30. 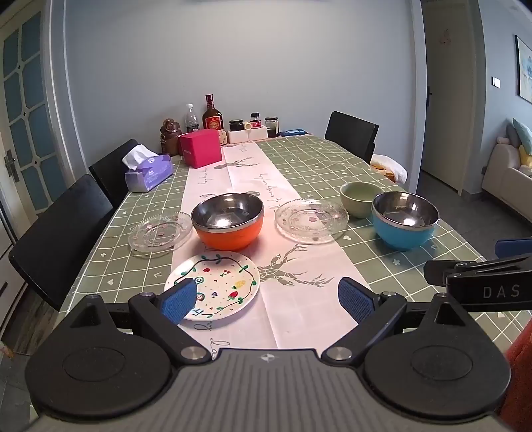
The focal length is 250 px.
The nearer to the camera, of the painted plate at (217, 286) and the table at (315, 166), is the painted plate.
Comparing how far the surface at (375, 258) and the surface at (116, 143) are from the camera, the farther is the surface at (116, 143).
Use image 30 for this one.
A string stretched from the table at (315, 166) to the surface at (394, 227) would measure 18.7 inches.
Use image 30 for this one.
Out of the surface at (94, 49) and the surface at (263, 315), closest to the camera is the surface at (263, 315).
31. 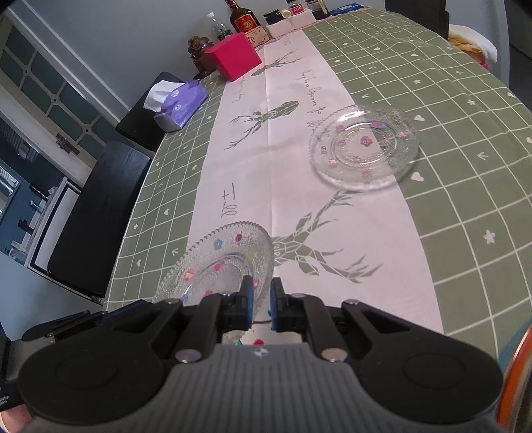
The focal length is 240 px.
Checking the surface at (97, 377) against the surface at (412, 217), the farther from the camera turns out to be the surface at (412, 217).
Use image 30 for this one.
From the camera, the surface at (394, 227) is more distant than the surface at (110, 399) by 12.7 inches.
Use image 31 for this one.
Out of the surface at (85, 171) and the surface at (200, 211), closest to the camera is the surface at (200, 211).
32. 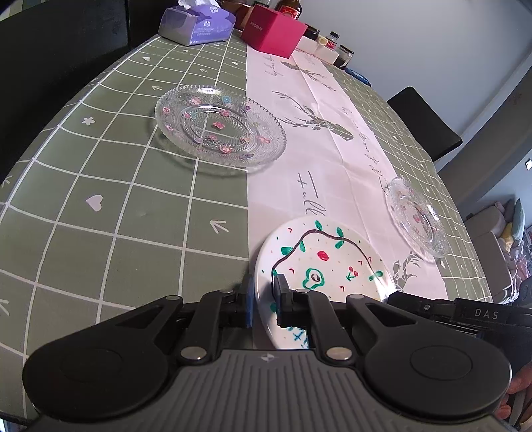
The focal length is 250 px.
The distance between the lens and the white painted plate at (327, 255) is 8.5 inches.
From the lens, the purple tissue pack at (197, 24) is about 14.1 inches away.
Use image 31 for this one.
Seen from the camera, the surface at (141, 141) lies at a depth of 27.2 inches.
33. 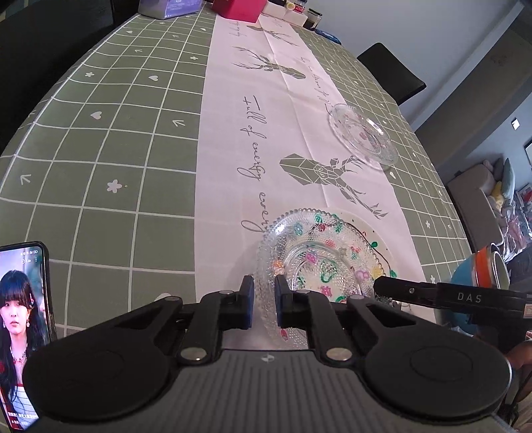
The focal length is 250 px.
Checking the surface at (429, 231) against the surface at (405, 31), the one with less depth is the surface at (429, 231).
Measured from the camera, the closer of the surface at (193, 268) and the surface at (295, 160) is the surface at (193, 268).
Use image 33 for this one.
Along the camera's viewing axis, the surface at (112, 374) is 1.7 inches out.
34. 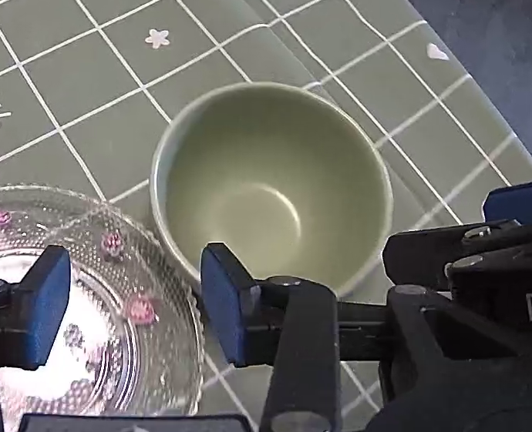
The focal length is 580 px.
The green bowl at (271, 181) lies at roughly 11.1 inches from the camera.
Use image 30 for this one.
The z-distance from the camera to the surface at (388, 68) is 46.4 inches.
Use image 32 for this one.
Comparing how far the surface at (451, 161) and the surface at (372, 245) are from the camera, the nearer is the surface at (372, 245).
